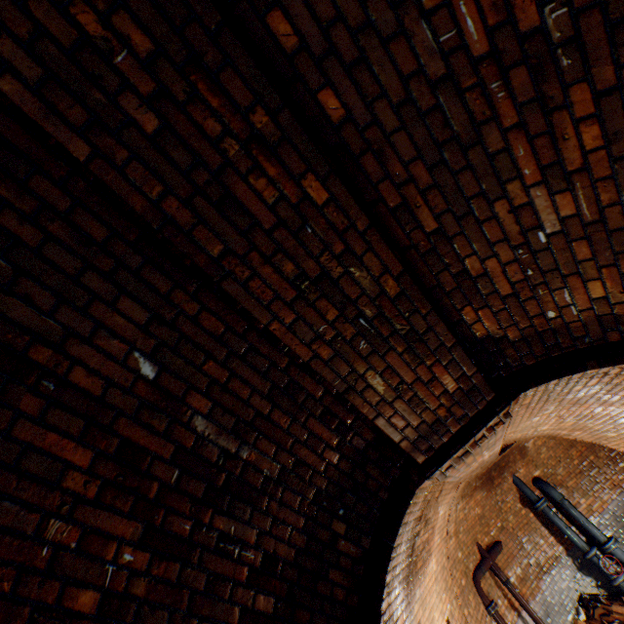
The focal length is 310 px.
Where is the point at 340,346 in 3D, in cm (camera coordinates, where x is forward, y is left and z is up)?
(190, -17, -21)

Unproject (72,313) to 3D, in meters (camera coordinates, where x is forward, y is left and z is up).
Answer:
(1.40, 1.07, -0.01)

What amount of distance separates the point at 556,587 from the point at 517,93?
11548 millimetres

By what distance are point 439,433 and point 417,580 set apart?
265 cm

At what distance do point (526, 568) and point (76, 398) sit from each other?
37.1ft

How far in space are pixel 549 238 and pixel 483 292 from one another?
18.5 inches

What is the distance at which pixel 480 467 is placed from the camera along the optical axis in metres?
5.34

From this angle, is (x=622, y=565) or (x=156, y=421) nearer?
(x=156, y=421)

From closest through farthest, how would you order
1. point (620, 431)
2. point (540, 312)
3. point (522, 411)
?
point (540, 312)
point (522, 411)
point (620, 431)

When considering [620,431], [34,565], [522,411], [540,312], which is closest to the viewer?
[34,565]

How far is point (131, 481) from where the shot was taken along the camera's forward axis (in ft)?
4.94

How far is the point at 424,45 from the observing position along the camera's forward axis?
54.7 inches

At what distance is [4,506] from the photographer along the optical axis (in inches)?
48.1

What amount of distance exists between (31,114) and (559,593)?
1257 cm

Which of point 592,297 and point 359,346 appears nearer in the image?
point 359,346

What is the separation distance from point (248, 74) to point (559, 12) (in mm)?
1299

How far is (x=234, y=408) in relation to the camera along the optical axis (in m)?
1.81

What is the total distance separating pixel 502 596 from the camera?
730 cm

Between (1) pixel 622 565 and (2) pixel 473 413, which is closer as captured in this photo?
(2) pixel 473 413

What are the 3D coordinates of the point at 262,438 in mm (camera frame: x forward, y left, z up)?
(1915, 302, -775)

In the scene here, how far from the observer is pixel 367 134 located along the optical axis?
1.58 m

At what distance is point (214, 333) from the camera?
5.62 ft

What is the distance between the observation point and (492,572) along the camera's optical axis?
767 centimetres
